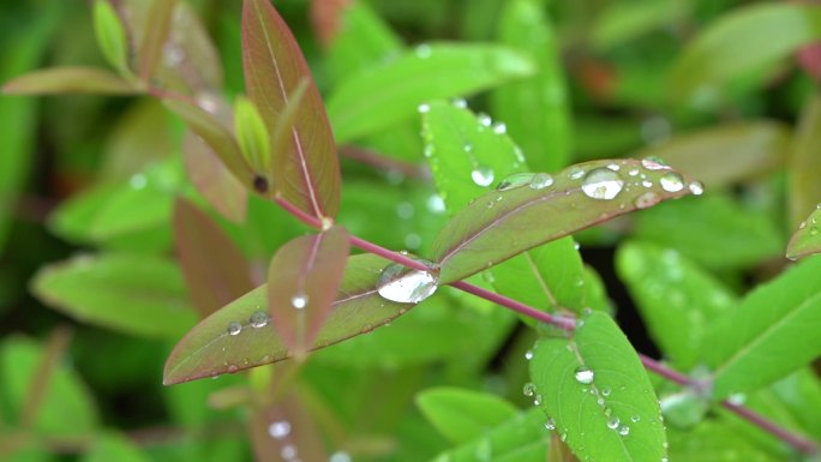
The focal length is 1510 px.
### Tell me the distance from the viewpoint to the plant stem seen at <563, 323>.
15.6 centimeters.

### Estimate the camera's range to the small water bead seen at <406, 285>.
14.5 centimeters.

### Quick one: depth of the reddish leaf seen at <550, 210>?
13.8 centimeters.

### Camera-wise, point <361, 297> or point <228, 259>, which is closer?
Point <361, 297>.

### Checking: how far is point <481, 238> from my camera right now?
14.1 centimeters.

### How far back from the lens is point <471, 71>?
22.1 centimeters.

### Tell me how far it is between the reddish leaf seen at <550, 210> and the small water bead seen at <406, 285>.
1.6 centimeters.

